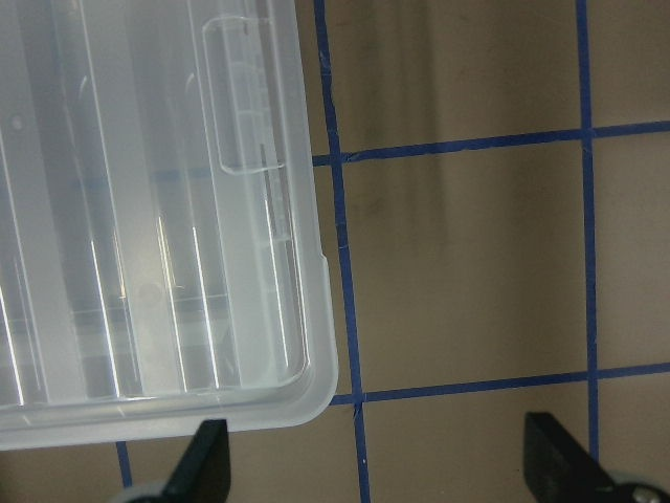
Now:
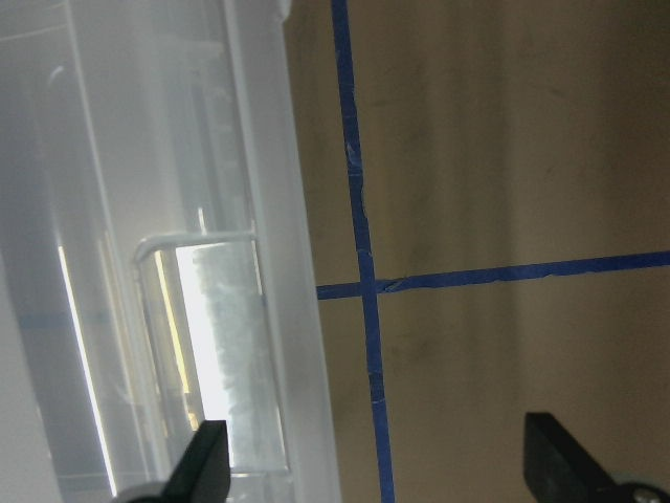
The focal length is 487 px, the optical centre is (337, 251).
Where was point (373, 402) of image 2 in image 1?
[339, 248]
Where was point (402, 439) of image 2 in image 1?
[361, 277]
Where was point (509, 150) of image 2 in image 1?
[432, 58]
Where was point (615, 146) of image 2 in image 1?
[505, 56]
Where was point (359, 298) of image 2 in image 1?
[329, 166]
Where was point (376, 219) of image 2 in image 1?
[341, 107]
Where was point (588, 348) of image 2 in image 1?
[494, 204]
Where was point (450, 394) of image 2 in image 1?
[396, 241]
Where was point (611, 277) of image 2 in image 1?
[507, 150]
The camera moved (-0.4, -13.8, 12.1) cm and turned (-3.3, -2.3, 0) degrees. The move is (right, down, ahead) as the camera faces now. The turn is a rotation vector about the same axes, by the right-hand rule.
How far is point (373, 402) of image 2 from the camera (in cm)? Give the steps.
Match in image 1: (339, 248)
Lens distortion: small
Corrected for the turn = (339, 248) rotated by (3.3, 2.3, 0) degrees = (359, 220)
Shift in y = 220 - 402 = -182 px
Pixels from centre = 220 - 251 = -31 px
Depth = (focal length × move down - pixels from centre × move ahead) / shift = (487 × (-13.8) - (-31) × 12.1) / (-182) = (-6720.6 - (-375.1)) / (-182) = -6345.5 / (-182) = 34.9 cm
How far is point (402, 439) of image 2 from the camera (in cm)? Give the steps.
Match in image 1: (361, 277)
Lens distortion: small
Corrected for the turn = (361, 277) rotated by (3.3, 2.3, 0) degrees = (381, 249)
Shift in y = 249 - 439 = -190 px
Pixels from centre = 249 - 251 = -2 px
Depth = (focal length × move down - pixels from centre × move ahead) / shift = (487 × (-13.8) - (-2) × 12.1) / (-190) = (-6720.6 - (-24.2)) / (-190) = -6696.4 / (-190) = 35.2 cm
